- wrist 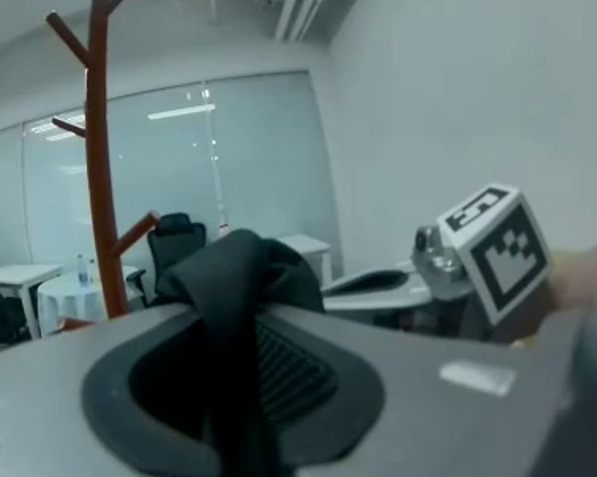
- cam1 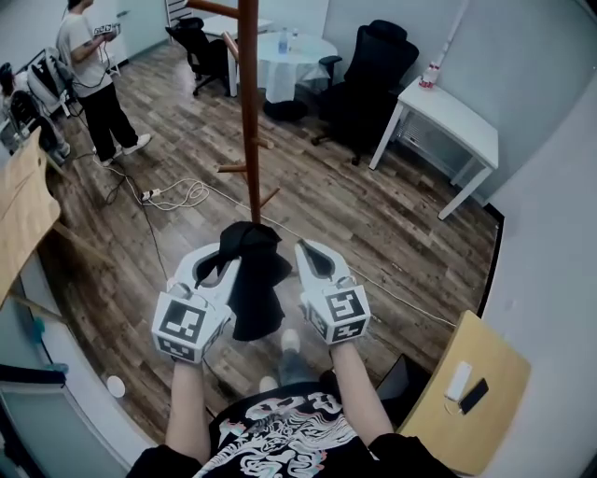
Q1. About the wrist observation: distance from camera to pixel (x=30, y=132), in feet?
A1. 4.3 feet

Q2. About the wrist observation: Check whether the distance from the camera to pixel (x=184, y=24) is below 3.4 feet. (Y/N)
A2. N

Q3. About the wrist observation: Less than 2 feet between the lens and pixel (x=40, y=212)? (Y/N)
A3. N

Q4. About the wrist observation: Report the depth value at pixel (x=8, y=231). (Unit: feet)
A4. 4.6 feet

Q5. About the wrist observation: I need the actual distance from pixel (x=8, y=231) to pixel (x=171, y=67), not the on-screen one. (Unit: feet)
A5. 8.7 feet

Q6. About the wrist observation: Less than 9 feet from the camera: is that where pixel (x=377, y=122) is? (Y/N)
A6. Y

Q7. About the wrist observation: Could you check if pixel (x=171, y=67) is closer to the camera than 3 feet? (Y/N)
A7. N

